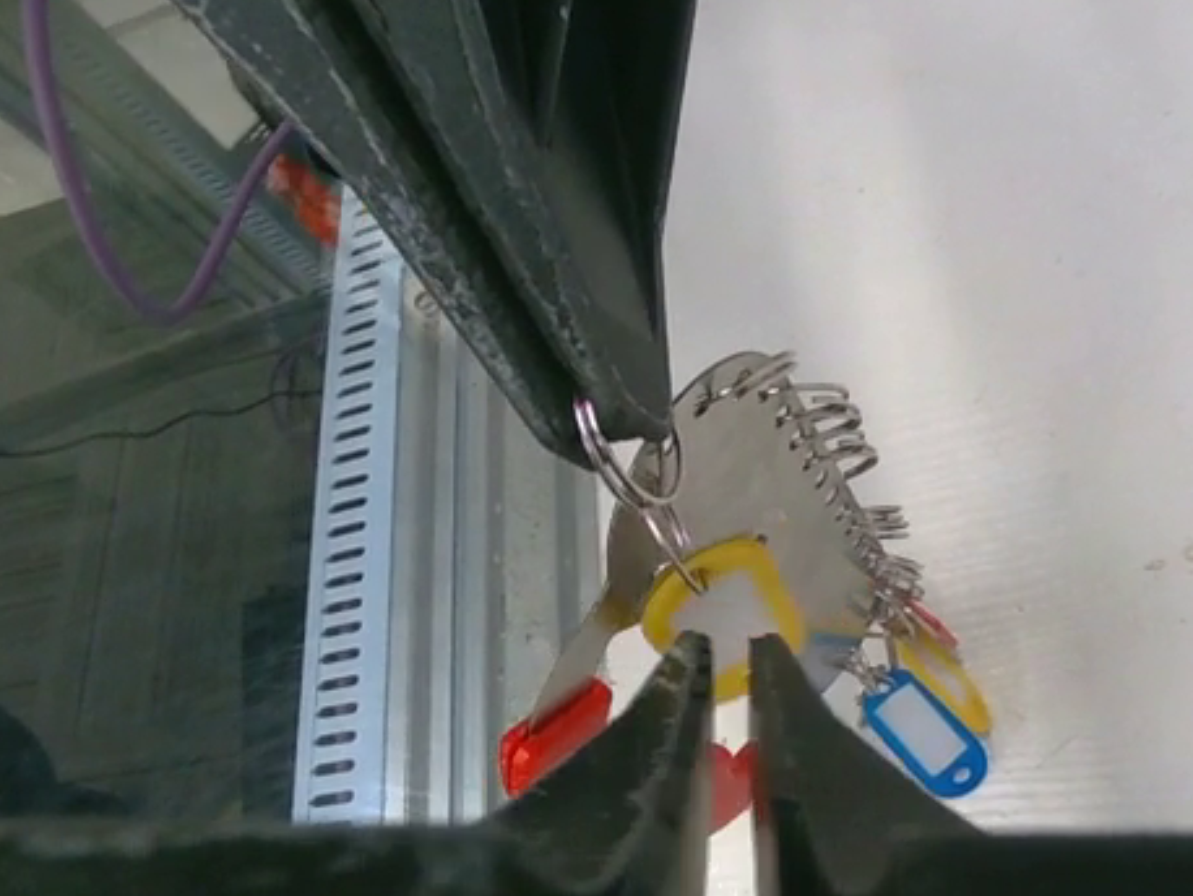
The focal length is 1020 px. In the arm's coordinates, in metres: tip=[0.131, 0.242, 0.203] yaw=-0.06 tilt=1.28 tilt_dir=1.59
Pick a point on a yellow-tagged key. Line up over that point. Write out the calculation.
Yellow-tagged key: pixel (681, 608)
Going straight down, the gripper lands at: (897, 812)
Error right in the picture ≈ -0.008 m
Error up in the picture ≈ 0.008 m
Picture right, in the arm's axes = (cos(yaw), sin(yaw)) = (cos(-0.06), sin(-0.06)) = (0.998, -0.060)
Picture up, in the arm's axes = (-sin(yaw), cos(yaw)) = (0.060, 0.998)
Move = error right × picture right + error up × picture up = -0.008 × (0.998, -0.060) + 0.008 × (0.060, 0.998) = (-0.008, 0.008) m
New position = tip + move = (0.131, 0.242) + (-0.008, 0.008) = (0.123, 0.250) m
Distance to move = √((-0.008)² + 0.008²) = 0.011 m
Already lined up (within 0.02 m)? 0.011 < 0.02, so yes
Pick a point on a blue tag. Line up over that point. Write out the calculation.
Blue tag: pixel (926, 735)
Going straight down, the gripper lands at: (897, 812)
Error right in the picture ≈ 0.012 m
Error up in the picture ≈ 0.021 m
Picture right, in the arm's axes = (cos(yaw), sin(yaw)) = (cos(-0.06), sin(-0.06)) = (0.998, -0.060)
Picture up, in the arm's axes = (-sin(yaw), cos(yaw)) = (0.060, 0.998)
Move = error right × picture right + error up × picture up = 0.012 × (0.998, -0.060) + 0.021 × (0.060, 0.998) = (0.013, 0.020) m
New position = tip + move = (0.131, 0.242) + (0.013, 0.020) = (0.144, 0.262) m
Distance to move = √(0.013² + 0.020²) = 0.024 m
Already lined up (within 0.02 m)? 0.024 ≥ 0.02, so no
